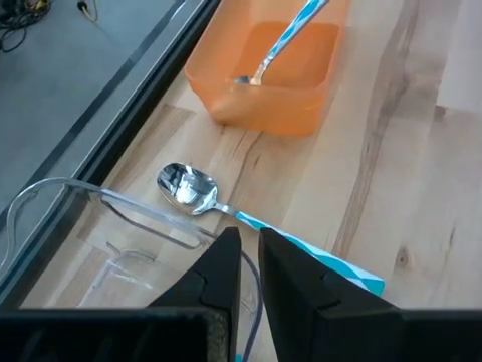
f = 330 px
From the lens, the orange bin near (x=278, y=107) is about 277 millimeters away.
The gap between the jaw tips and the light-blue striped spoon near (x=278, y=46) is about 269 millimeters.
Measured from the fingertips, the light-blue-handled spoon near (x=187, y=186) is 179 millimeters away.
To be in line with the orange bin, the fingertips should slide 39 millimeters right.
To point straight at the orange bin, the robot's hand shifts in its camera picture up.
